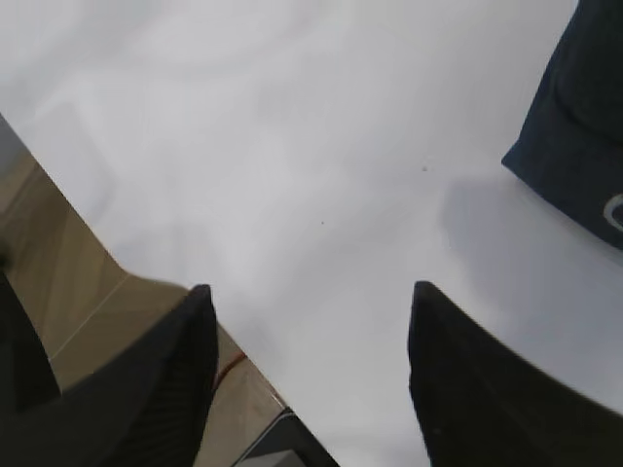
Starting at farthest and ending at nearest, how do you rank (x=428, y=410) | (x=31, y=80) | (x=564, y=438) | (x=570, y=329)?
(x=31, y=80) > (x=570, y=329) > (x=428, y=410) > (x=564, y=438)

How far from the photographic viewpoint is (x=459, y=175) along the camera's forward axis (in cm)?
25.2

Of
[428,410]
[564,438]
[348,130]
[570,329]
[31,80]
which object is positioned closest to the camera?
[564,438]

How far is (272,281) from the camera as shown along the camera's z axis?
0.276 meters

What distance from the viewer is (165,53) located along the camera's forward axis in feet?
1.192

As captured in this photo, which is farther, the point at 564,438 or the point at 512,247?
the point at 512,247

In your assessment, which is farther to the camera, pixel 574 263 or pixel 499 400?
pixel 574 263

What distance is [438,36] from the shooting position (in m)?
0.281

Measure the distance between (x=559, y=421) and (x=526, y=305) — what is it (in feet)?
0.565

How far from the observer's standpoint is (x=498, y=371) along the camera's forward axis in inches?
3.13

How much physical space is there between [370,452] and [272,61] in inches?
9.55

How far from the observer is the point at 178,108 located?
0.342 meters

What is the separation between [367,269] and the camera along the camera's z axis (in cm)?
25.6

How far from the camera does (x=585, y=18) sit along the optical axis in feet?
0.420

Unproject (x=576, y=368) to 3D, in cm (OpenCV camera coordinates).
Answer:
(11.4, 6.6, 20.9)

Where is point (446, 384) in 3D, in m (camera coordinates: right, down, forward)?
(0.025, 0.032, 0.092)

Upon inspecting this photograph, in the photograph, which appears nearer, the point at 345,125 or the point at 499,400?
the point at 499,400

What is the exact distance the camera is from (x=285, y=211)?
11.23 inches

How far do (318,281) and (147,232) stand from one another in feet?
0.428

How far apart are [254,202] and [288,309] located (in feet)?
0.232

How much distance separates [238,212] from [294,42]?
12.1cm

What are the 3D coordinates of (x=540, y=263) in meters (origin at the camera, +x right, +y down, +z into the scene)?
(0.107, 0.022, 0.226)

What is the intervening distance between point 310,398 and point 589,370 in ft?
0.428
